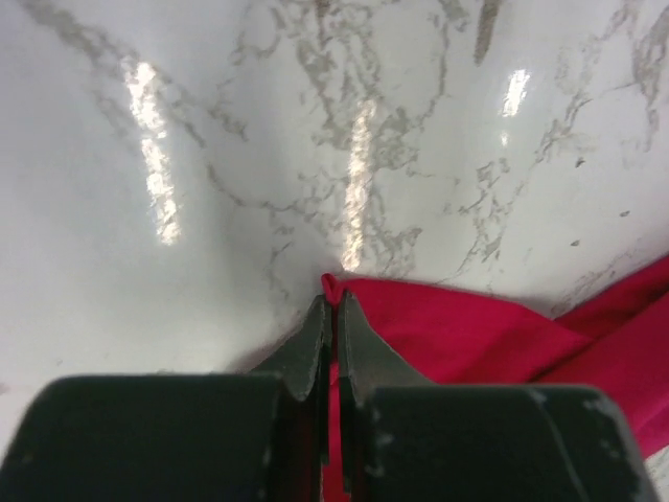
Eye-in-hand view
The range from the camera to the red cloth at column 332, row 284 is 14.8cm.
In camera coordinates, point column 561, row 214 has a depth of 15.9cm.
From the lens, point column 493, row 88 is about 12.6cm away.
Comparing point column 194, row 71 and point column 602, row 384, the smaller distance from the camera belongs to point column 194, row 71.
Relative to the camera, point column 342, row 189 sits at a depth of 13.3cm.
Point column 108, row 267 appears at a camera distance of 12.8cm.
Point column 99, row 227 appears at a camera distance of 12.1cm.
